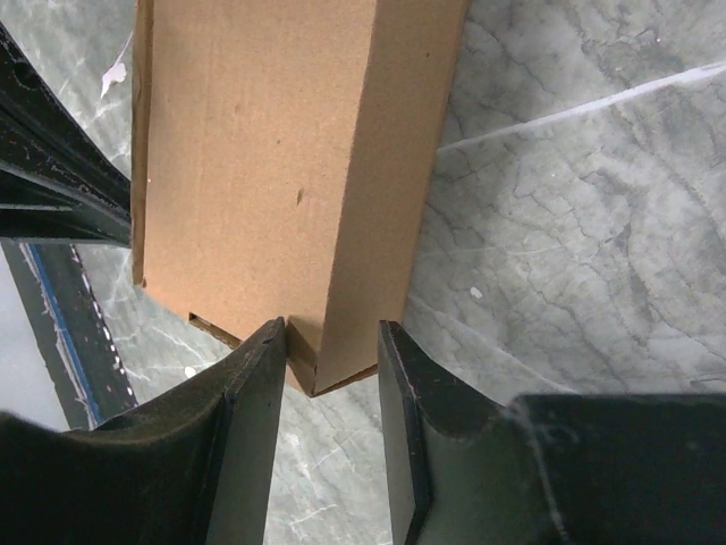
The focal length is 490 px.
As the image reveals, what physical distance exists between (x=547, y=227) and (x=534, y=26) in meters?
0.057

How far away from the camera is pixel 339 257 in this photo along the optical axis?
133 mm

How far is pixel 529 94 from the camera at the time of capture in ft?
0.473

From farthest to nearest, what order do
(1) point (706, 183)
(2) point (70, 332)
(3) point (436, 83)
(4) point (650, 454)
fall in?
(2) point (70, 332)
(3) point (436, 83)
(1) point (706, 183)
(4) point (650, 454)

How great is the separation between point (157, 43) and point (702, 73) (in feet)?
0.523

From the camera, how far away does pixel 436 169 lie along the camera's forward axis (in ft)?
0.543

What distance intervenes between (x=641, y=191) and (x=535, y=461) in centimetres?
12.2

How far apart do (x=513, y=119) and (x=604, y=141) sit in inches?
1.05

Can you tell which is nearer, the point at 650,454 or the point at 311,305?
the point at 650,454

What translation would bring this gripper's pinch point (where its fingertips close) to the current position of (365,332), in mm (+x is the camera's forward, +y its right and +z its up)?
(7, 10, -1)

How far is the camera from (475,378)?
169mm

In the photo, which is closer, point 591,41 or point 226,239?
point 591,41

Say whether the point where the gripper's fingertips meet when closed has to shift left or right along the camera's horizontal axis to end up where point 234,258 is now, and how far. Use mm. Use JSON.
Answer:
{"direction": "left", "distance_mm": 32}

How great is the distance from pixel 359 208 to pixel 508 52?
0.217ft

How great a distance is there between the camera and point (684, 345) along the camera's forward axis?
13.1cm

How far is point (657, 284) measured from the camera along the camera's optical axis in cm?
13.2

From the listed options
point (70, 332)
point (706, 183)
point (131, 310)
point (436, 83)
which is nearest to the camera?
point (706, 183)

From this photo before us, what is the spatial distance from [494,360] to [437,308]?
0.026m

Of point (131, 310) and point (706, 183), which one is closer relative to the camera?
point (706, 183)

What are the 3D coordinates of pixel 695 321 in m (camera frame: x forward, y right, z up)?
(0.128, 0.086, -0.013)

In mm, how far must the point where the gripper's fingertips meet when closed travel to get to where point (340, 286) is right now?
18

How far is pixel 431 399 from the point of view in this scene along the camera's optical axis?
84 mm

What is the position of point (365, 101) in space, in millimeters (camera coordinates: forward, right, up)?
(121, 1, 42)

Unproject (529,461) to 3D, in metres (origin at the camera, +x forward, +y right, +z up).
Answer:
(0.033, 0.011, -0.013)

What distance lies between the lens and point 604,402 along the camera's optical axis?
34 millimetres

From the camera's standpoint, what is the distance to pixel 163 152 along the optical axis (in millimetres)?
169

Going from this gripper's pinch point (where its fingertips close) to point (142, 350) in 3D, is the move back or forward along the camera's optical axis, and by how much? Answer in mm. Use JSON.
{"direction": "forward", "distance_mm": 156}
